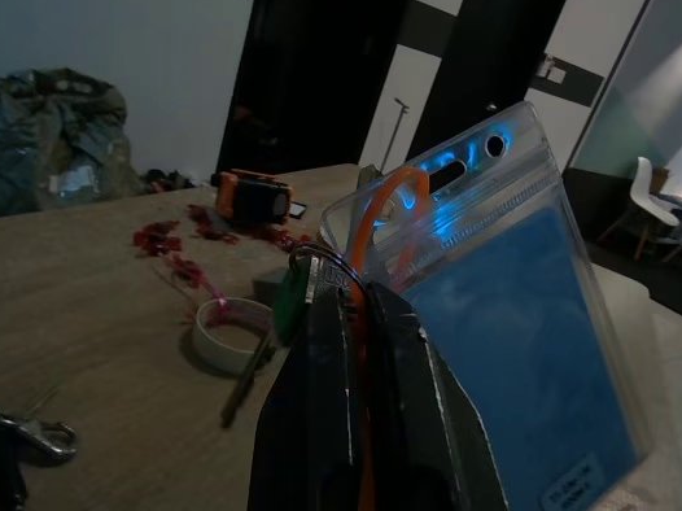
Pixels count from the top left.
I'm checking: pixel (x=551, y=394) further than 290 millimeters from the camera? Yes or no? no
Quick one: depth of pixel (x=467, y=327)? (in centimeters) 13.4 centimeters
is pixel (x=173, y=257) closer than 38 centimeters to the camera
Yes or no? no
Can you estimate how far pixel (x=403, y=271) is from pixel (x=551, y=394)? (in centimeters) 5.3 centimeters
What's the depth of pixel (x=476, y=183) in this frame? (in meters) 0.145 meters
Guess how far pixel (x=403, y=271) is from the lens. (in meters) 0.132 meters
